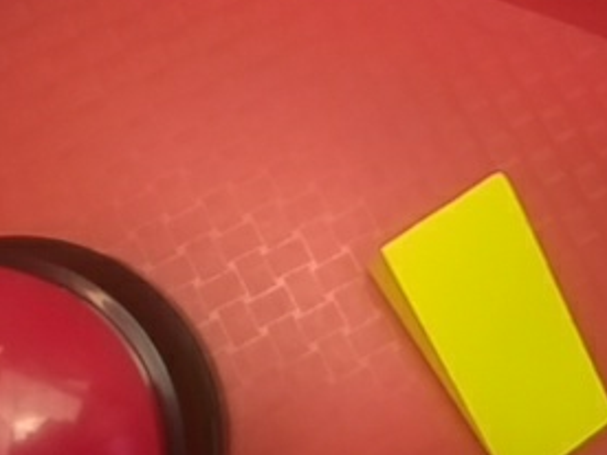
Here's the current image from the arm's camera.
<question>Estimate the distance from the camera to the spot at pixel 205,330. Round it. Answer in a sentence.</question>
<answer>The distance between the lens and the spot at pixel 205,330 is 17 cm.</answer>
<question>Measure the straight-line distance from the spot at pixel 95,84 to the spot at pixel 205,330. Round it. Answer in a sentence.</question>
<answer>The spot at pixel 205,330 lies at a distance from the spot at pixel 95,84 of about 7 cm.</answer>
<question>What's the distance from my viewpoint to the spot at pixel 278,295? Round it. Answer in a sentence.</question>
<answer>The z-distance from the camera to the spot at pixel 278,295 is 17 cm.</answer>
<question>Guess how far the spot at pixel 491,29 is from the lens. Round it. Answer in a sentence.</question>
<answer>In this image, the depth of the spot at pixel 491,29 is roughly 19 cm.</answer>
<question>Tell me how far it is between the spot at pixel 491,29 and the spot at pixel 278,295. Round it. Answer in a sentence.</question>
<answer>Going straight from the spot at pixel 491,29 to the spot at pixel 278,295 covers 9 cm.</answer>
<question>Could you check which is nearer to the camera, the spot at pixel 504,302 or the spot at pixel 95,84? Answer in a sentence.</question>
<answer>Between the spot at pixel 95,84 and the spot at pixel 504,302, the nearer to the camera turns out to be the spot at pixel 504,302.</answer>
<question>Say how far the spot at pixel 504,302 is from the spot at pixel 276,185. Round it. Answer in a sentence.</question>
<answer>A string stretched from the spot at pixel 504,302 to the spot at pixel 276,185 would measure 6 cm.</answer>
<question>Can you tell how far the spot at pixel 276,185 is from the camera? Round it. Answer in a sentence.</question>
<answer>The spot at pixel 276,185 is at a depth of 18 cm.</answer>
